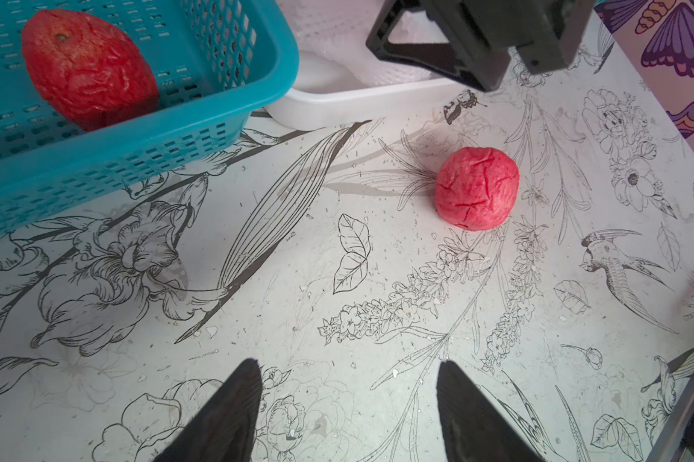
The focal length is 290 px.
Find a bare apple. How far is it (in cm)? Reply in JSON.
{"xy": [477, 188], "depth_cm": 23.4}
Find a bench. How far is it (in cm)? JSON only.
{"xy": [354, 295], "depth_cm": 24.5}
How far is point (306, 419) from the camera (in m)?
0.21
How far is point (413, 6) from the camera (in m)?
0.13
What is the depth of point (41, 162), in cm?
11.7
